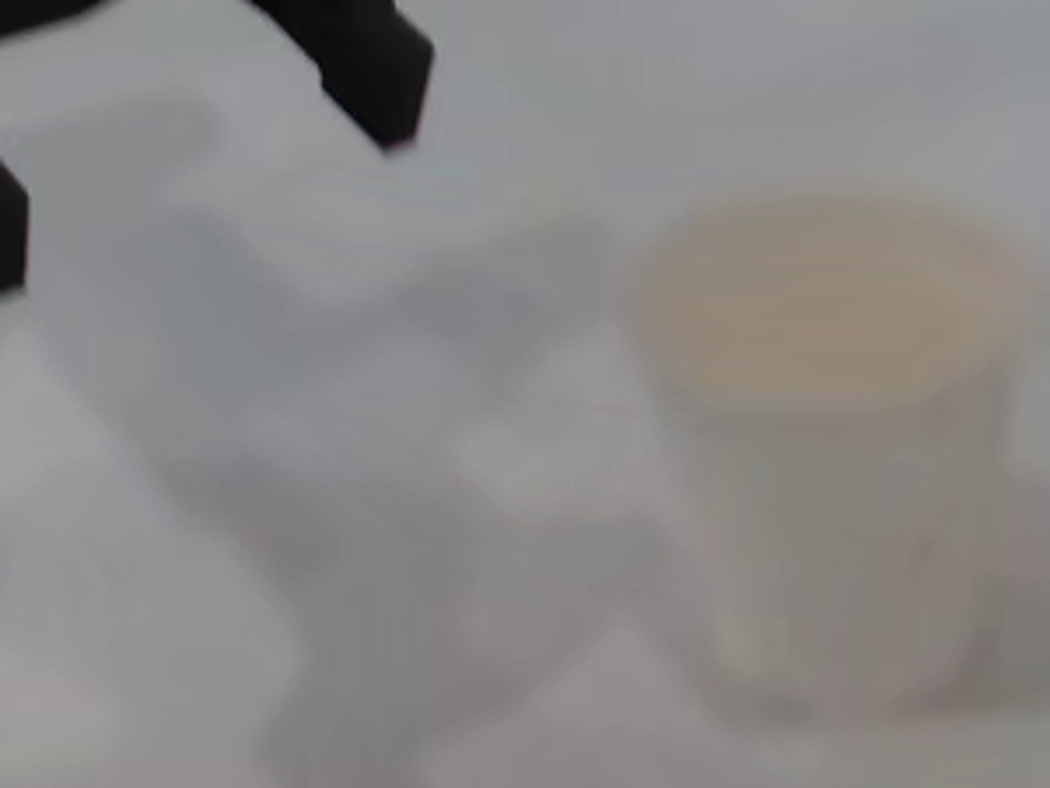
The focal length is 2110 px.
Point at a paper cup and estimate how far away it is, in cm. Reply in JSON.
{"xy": [834, 439], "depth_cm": 36.3}
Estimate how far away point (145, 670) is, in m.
0.44
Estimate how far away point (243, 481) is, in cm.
49.4
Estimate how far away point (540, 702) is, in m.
0.42
